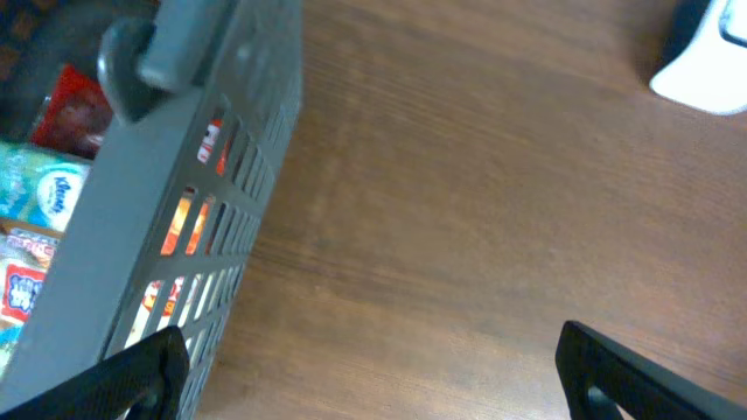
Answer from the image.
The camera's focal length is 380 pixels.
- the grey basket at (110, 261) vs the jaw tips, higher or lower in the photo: Higher
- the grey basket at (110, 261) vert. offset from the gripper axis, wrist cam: Up 14 mm
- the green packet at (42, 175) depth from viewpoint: 211 mm
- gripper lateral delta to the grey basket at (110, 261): Left 72 mm
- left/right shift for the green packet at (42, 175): Left 187 mm
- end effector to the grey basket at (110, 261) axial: 16 mm
